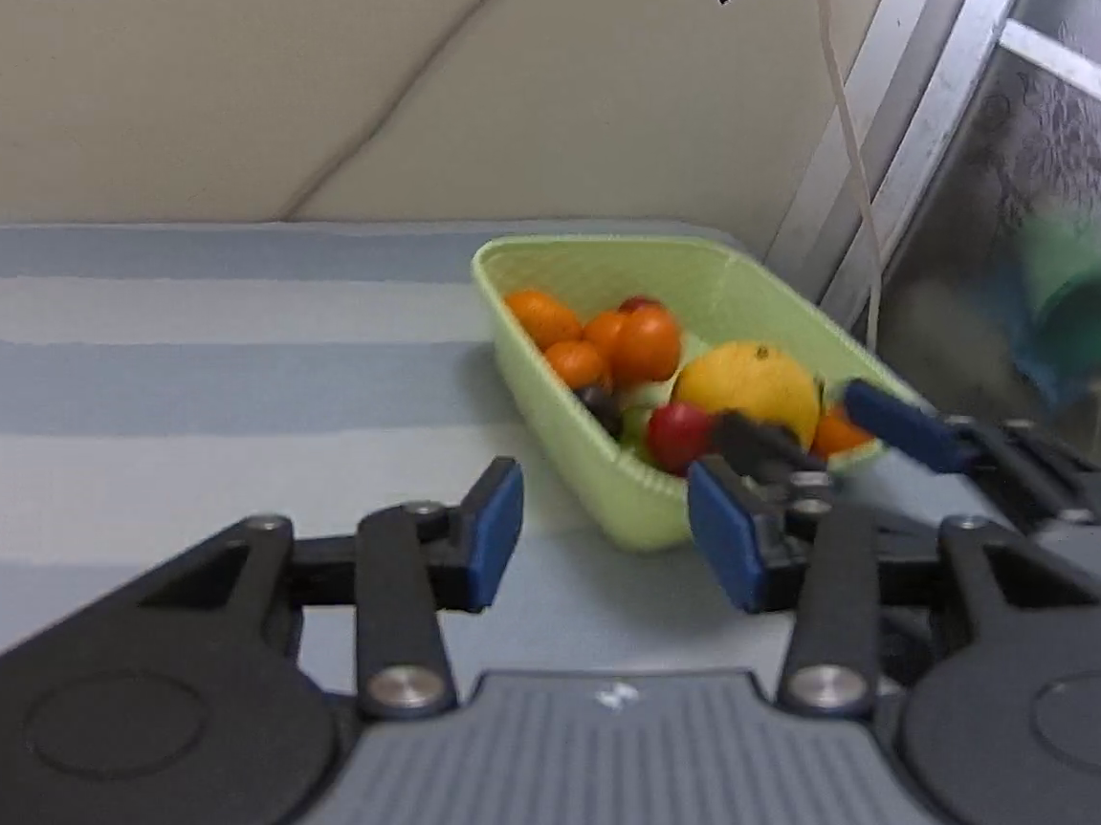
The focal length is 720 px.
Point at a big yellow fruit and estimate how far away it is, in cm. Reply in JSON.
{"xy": [744, 386], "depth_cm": 28.5}
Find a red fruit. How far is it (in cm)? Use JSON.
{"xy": [675, 434], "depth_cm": 26.0}
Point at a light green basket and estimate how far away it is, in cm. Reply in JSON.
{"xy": [649, 513], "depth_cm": 23.9}
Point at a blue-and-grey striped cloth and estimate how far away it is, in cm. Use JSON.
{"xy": [122, 376], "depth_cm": 24.7}
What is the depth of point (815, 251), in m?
0.62
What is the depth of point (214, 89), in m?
0.34
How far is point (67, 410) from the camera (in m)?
0.22
